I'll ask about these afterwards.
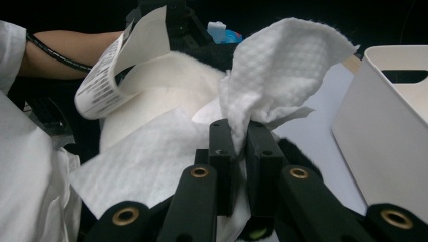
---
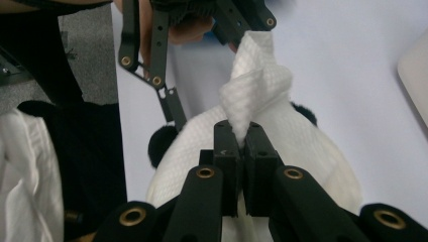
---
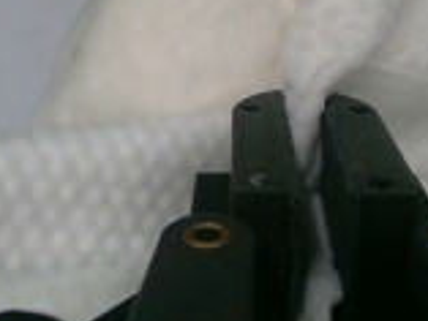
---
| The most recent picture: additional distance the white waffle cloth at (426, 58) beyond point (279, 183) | 5 cm |
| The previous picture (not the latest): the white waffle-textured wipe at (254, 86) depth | 11 cm |
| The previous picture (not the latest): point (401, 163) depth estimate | 22 cm |
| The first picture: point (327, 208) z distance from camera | 5 cm |
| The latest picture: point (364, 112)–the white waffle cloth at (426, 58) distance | 3 cm |
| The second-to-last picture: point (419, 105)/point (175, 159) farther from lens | Point (419, 105) |
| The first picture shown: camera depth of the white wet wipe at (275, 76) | 11 cm |
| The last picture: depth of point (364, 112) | 10 cm |
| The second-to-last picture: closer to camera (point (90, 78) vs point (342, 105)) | Point (342, 105) |
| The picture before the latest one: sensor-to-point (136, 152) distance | 23 cm |
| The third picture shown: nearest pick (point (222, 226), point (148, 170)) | Point (222, 226) |
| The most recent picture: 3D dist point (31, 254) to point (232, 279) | 7 cm |
